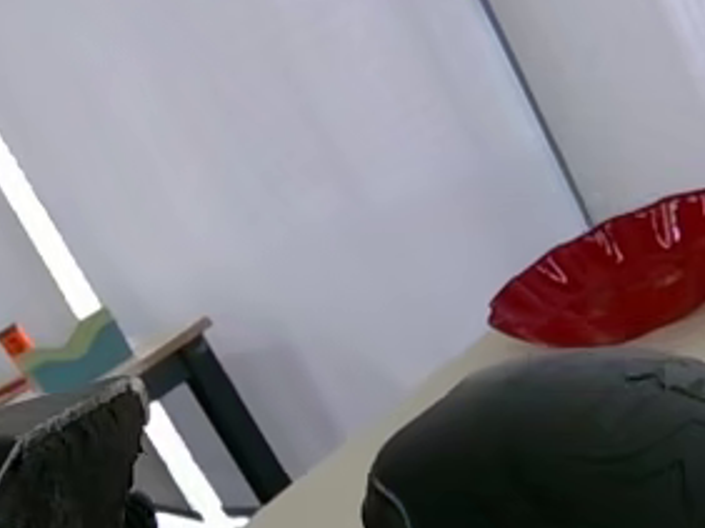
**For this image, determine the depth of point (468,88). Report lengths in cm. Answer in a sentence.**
Point (468,88) appears at a camera distance of 110.6 cm.

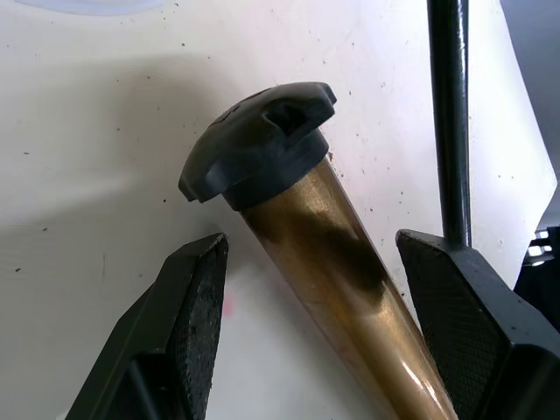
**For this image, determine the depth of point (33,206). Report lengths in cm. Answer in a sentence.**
Point (33,206) appears at a camera distance of 8.0 cm.

